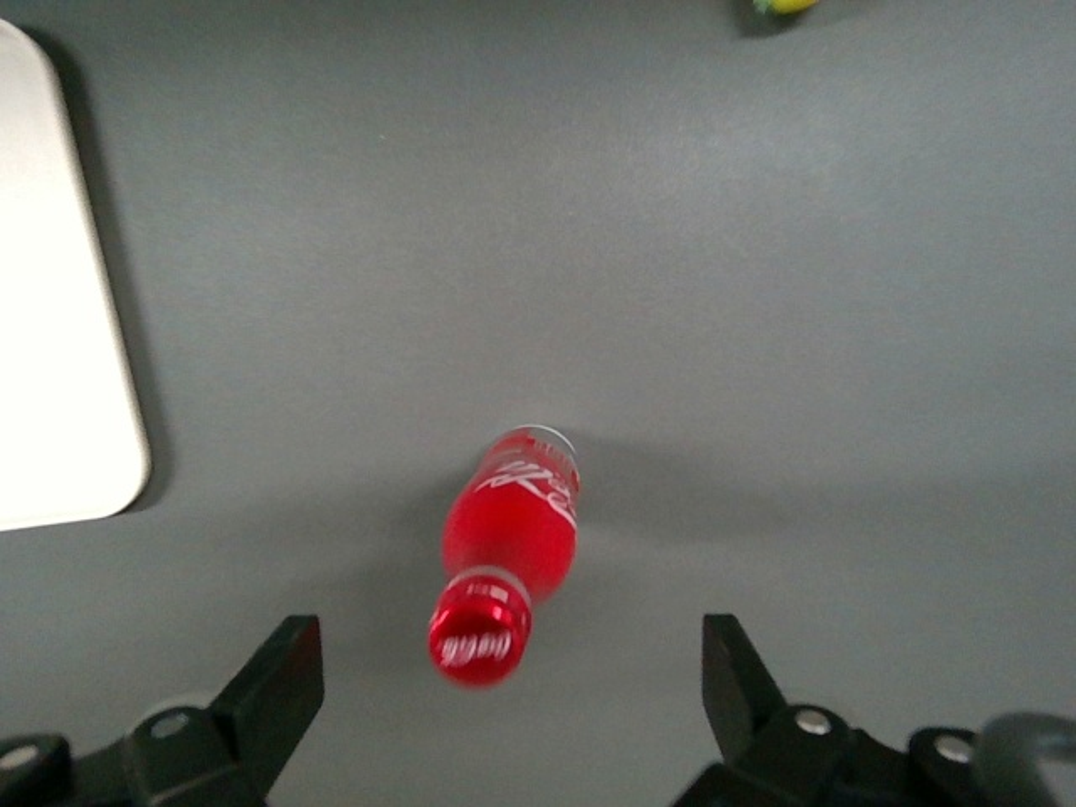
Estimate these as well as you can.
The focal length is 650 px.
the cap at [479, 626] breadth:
2.4 cm
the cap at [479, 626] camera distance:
16.1 cm
